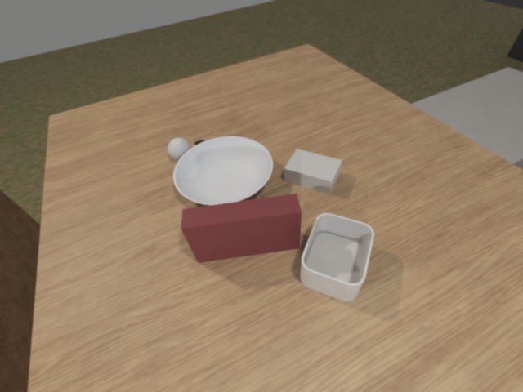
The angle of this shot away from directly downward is 42 deg.
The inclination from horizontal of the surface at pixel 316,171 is 0 deg.
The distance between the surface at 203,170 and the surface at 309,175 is 190 millimeters.
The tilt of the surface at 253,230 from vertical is 0 deg.
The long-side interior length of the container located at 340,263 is 85 millimeters.
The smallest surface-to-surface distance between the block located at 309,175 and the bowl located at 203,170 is 19 millimeters.
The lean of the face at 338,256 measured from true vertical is 90 deg.
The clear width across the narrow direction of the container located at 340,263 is 68 millimeters.
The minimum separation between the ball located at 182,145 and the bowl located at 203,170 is 15 millimeters.
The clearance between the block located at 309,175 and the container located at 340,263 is 74 millimeters.
